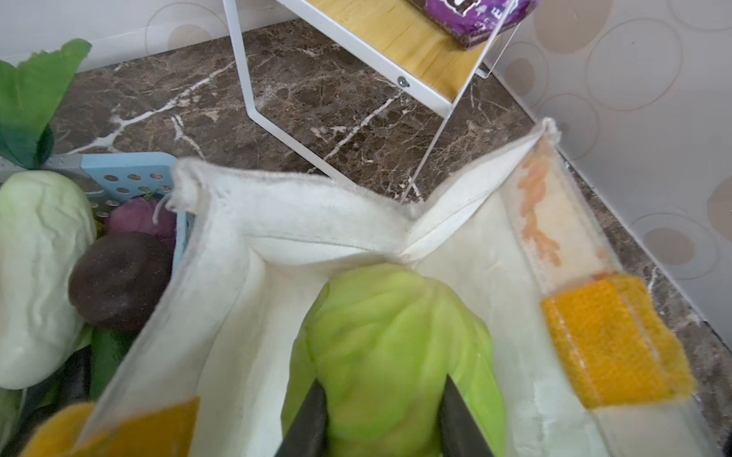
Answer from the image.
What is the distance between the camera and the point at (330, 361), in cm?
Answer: about 8.0 centimetres
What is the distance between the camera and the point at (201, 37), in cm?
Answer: about 39.7 centimetres
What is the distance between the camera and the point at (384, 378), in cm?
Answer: about 7.6 centimetres
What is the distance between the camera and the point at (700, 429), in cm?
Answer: about 8.5 centimetres
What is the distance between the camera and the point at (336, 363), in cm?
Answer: about 7.9 centimetres
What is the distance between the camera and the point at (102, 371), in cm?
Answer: about 20.9 centimetres
